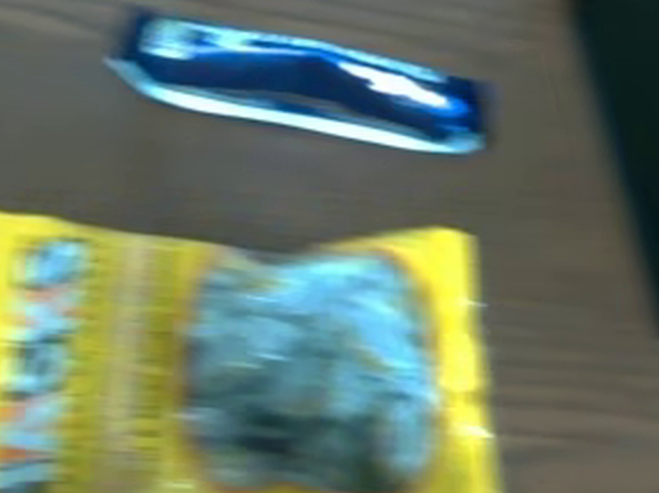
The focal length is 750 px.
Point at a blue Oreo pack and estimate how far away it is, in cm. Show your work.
Position in the image: (215, 67)
Opposite edges: (116, 50), (483, 117)
Size in the image = sqrt((483 - 116)**2 + (117 - 50)**2) = 373 px
Real size ~ 14.5 cm
Distance = focal length * real size / size in the image = 750 * 14.5 / 373 = 29.2 cm
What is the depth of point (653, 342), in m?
0.275
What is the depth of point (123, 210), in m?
0.272
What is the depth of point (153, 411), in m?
0.201
